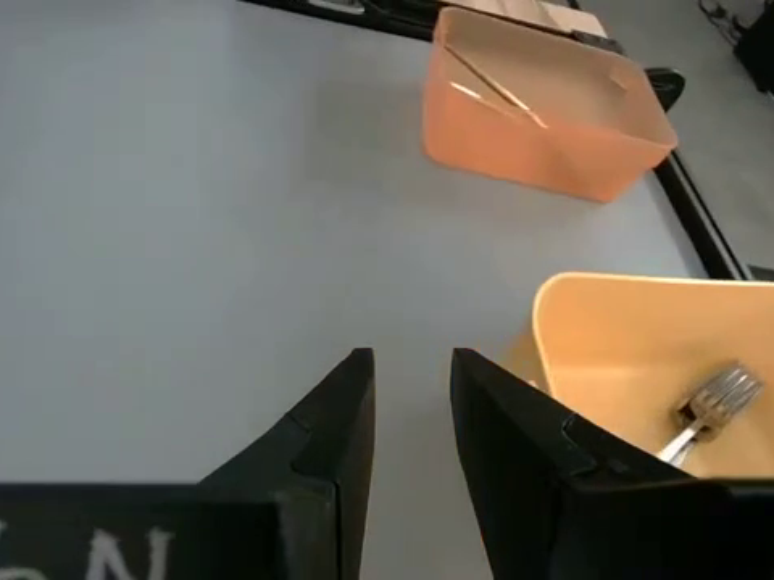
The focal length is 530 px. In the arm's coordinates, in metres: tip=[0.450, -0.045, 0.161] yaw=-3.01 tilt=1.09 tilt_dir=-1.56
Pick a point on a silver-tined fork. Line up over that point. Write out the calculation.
Silver-tined fork: at (708, 405)
Going straight down, the gripper lands at: (313, 562)
Error right in the picture ≈ 0.224 m
Error up in the picture ≈ 0.091 m
Picture right, in the arm's axes = (cos(yaw), sin(yaw)) = (cos(-3.01), sin(-3.01)) = (-0.991, -0.131)
Picture up, in the arm's axes = (-sin(yaw), cos(yaw)) = (0.131, -0.991)
Move = error right × picture right + error up × picture up = 0.224 × (-0.991, -0.131) + 0.091 × (0.131, -0.991) = (-0.210, -0.120) m
Target = tip + move = (0.450, -0.045) + (-0.210, -0.120) = (0.240, -0.165) m
Length of the move = √((-0.210)² + (-0.120)²) = 0.242 m
Lined up already (within 0.02 m)? 0.242 ≥ 0.02, so no
